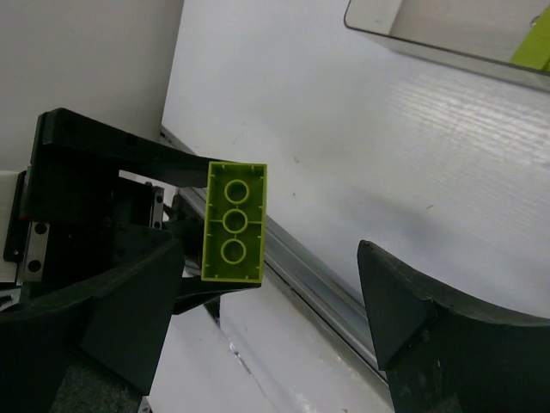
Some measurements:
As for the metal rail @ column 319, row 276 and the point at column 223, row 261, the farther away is the metal rail @ column 319, row 276.
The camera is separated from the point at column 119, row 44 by sixty-one centimetres.
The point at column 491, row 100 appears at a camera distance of twenty-four centimetres.
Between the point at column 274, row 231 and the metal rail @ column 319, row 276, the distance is nine centimetres.
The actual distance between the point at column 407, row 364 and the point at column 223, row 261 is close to eleven centimetres.
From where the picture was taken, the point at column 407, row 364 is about nine centimetres away.
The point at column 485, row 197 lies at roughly twenty-five centimetres from the camera.
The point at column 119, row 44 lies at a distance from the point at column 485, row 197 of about sixty-five centimetres.
